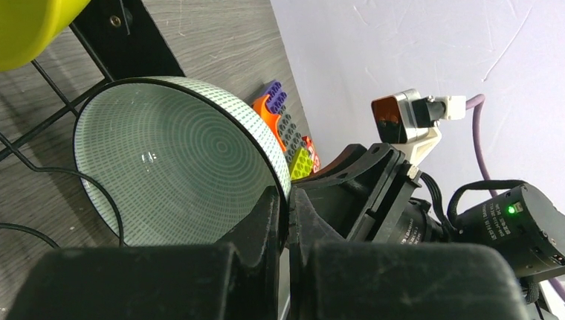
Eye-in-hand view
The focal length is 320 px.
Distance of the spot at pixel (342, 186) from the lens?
22.0 cm
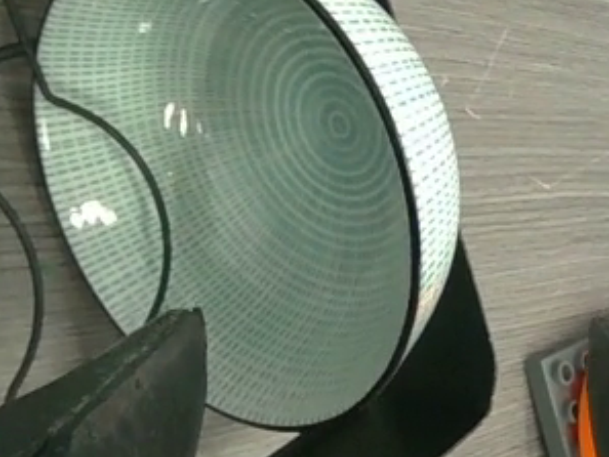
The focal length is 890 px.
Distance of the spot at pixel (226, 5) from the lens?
19.3 cm
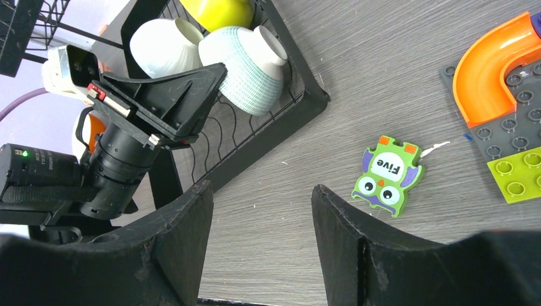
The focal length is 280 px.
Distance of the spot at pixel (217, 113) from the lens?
44.4 cm
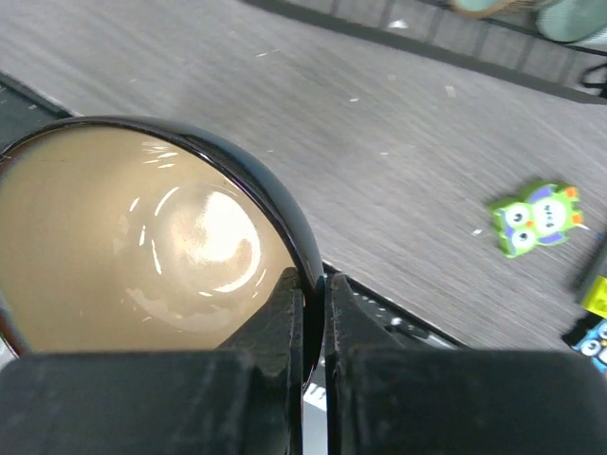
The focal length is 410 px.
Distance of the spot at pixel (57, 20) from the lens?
30.6 cm
